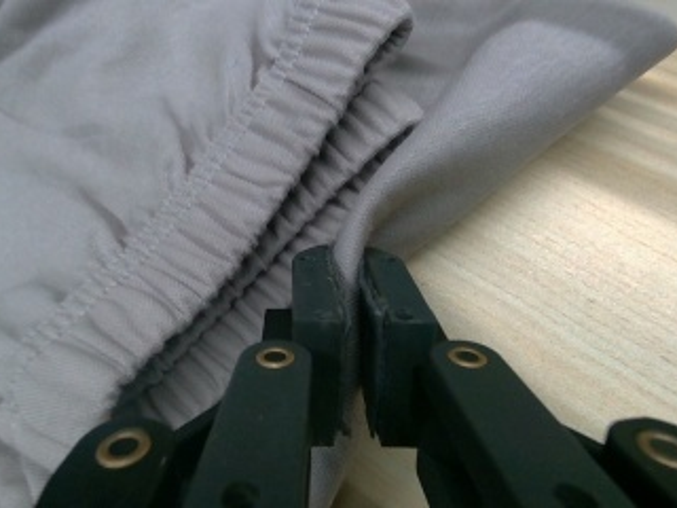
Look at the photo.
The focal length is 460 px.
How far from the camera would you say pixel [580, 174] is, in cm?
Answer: approximately 12.8 centimetres
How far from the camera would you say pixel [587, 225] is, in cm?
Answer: approximately 12.2 centimetres
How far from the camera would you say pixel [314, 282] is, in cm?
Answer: approximately 8.3 centimetres
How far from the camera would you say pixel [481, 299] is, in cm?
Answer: approximately 11.8 centimetres
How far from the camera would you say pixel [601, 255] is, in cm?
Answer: approximately 11.9 centimetres
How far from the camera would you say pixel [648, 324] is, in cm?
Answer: approximately 11.1 centimetres
